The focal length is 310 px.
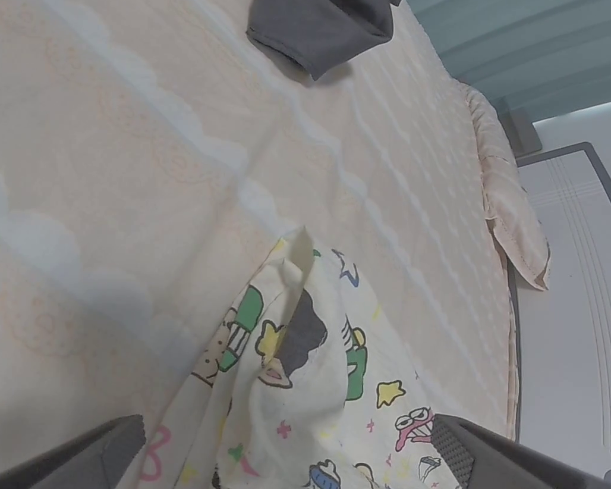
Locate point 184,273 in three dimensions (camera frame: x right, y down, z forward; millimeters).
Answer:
(-44, 10, 108)

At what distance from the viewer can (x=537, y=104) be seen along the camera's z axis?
1.27m

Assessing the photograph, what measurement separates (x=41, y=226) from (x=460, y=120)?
91.0 centimetres

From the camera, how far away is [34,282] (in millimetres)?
69

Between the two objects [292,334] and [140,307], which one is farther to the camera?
[292,334]

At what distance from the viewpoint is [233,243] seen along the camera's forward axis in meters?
0.13

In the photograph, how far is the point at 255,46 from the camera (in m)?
0.17

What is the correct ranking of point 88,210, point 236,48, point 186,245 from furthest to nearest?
point 236,48
point 186,245
point 88,210

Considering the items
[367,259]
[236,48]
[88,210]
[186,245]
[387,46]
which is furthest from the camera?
[387,46]

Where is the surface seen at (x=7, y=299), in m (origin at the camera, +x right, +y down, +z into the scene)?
(-0.082, 0.013, 0.062)

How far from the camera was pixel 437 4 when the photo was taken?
1.05m

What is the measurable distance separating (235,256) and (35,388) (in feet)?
0.28

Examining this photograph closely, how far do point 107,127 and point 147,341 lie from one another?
3.04 inches

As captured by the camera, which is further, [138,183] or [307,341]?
[307,341]

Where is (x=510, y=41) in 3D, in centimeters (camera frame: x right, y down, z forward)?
(90.2, -90.0, 108.4)

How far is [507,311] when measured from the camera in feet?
2.50

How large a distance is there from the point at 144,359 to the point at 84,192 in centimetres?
5.8

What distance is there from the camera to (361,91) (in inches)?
10.74

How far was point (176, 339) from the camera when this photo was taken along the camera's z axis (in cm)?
9.9

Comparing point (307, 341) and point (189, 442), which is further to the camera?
point (307, 341)

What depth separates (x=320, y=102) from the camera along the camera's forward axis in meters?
0.21

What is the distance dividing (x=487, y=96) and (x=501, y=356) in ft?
4.33

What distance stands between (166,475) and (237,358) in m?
0.05
